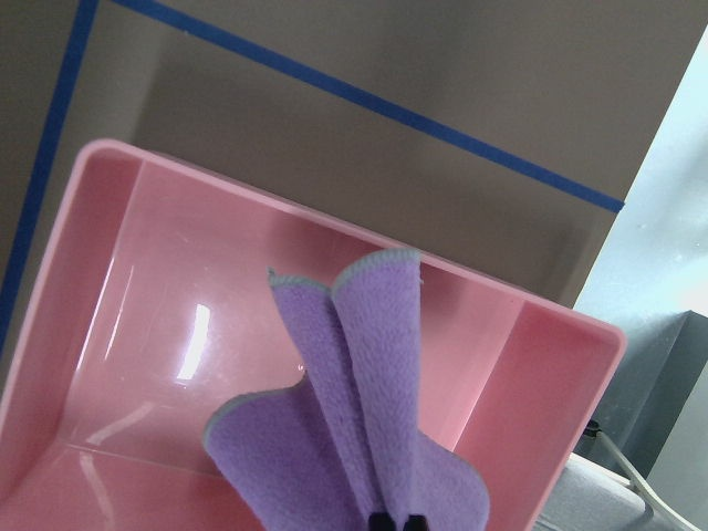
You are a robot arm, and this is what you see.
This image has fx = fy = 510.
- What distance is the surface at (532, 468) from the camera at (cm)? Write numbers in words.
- thirty-five centimetres
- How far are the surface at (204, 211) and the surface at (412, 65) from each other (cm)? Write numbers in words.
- seventeen centimetres
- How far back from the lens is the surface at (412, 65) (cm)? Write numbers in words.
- thirty-five centimetres
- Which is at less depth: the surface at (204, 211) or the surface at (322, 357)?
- the surface at (322, 357)
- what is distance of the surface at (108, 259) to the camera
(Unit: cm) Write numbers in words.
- thirty-three centimetres
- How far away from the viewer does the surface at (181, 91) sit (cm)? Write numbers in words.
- thirty-two centimetres
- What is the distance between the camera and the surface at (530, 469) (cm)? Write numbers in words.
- thirty-five centimetres
